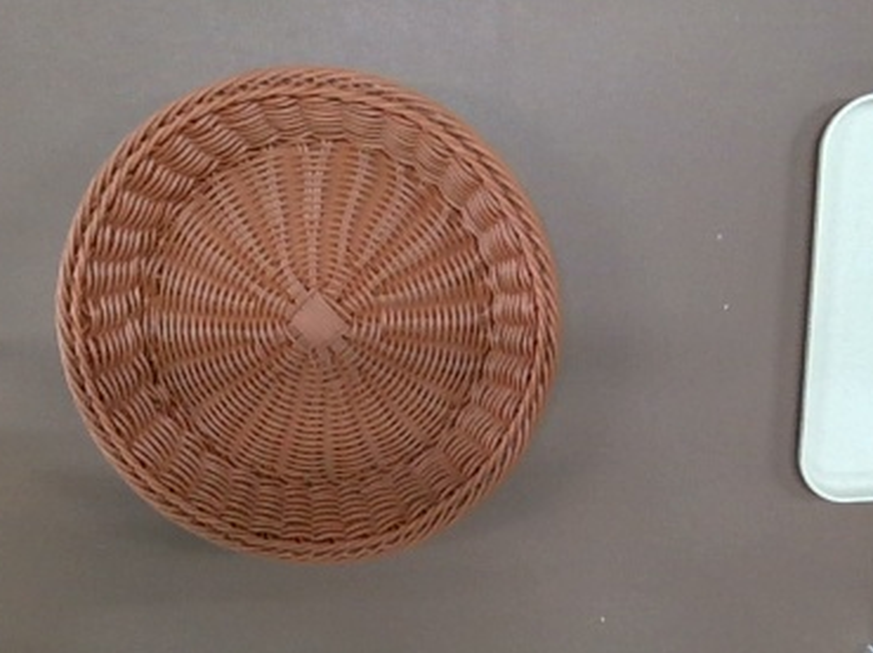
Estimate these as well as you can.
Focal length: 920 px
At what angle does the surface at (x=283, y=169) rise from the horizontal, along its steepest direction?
8°
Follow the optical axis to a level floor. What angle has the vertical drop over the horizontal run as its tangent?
79°
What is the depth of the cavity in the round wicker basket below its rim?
5.0 centimetres
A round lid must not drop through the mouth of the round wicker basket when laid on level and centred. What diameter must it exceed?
27.3 centimetres
